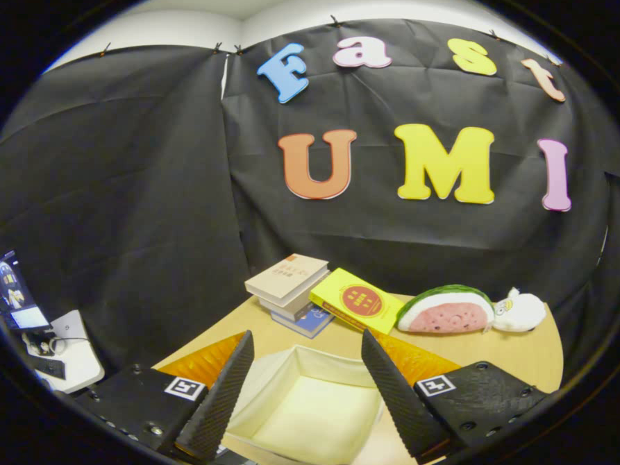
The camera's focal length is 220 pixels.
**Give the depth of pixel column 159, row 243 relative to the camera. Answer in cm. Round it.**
approx. 76 cm

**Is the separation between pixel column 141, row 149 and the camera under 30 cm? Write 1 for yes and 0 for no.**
0

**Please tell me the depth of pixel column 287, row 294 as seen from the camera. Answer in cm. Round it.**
approx. 61 cm

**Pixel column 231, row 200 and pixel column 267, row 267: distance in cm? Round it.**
approx. 42 cm

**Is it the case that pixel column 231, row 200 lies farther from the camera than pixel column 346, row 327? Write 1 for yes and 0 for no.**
1

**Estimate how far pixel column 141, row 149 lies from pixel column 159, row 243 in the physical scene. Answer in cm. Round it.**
approx. 45 cm

